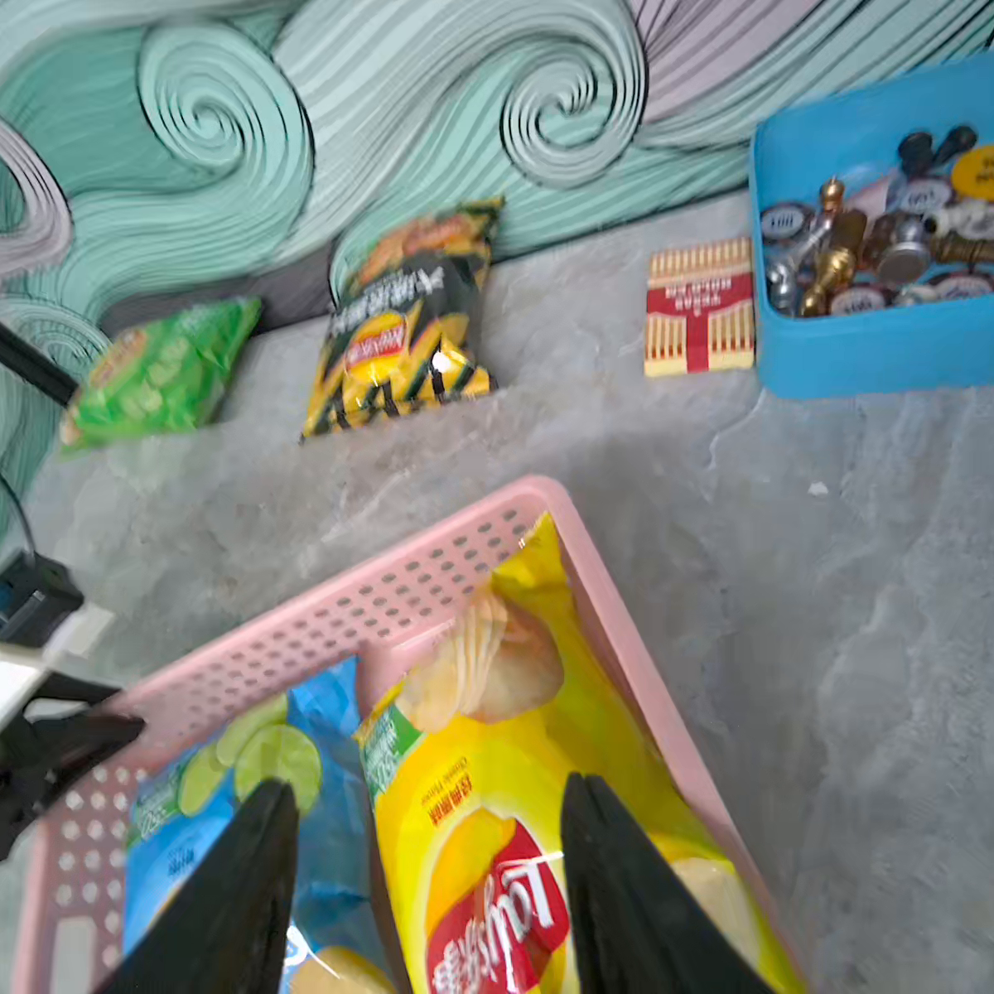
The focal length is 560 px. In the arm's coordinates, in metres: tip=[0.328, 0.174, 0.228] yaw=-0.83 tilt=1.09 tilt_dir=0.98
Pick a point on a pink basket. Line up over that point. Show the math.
Pink basket: at (387, 601)
Where the gripper would land: (622, 856)
Gap right in the picture ≈ -0.109 m
Gap up in the picture ≈ 0.123 m
Picture right, in the arm's axes = (cos(yaw), sin(yaw)) = (cos(-0.83), sin(-0.83)) = (0.675, -0.738)
Picture up, in the arm's axes = (-sin(yaw), cos(yaw)) = (0.738, 0.675)
Move = gap right × picture right + gap up × picture up = -0.109 × (0.675, -0.738) + 0.123 × (0.738, 0.675) = (0.017, 0.163) m
Target = tip + move = (0.328, 0.174) + (0.017, 0.163) = (0.345, 0.337) m
Length of the move = √(0.017² + 0.163²) = 0.164 m
Lined up before the move (within 0.02 m)? 0.164 ≥ 0.02, so no
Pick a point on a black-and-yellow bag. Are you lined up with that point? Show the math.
Black-and-yellow bag: at (402, 335)
Where the gripper would land: (622, 856)
Gap right in the picture ≈ -0.097 m
Gap up in the picture ≈ 0.322 m
Picture right, in the arm's axes = (cos(yaw), sin(yaw)) = (cos(-0.83), sin(-0.83)) = (0.675, -0.738)
Picture up, in the arm's axes = (-sin(yaw), cos(yaw)) = (0.738, 0.675)
Move = gap right × picture right + gap up × picture up = -0.097 × (0.675, -0.738) + 0.322 × (0.738, 0.675) = (0.172, 0.289) m
Target = tip + move = (0.328, 0.174) + (0.172, 0.289) = (0.500, 0.463) m
Length of the move = √(0.172² + 0.289²) = 0.336 m
Lined up (within 0.02 m)? 0.336 ≥ 0.02, so no
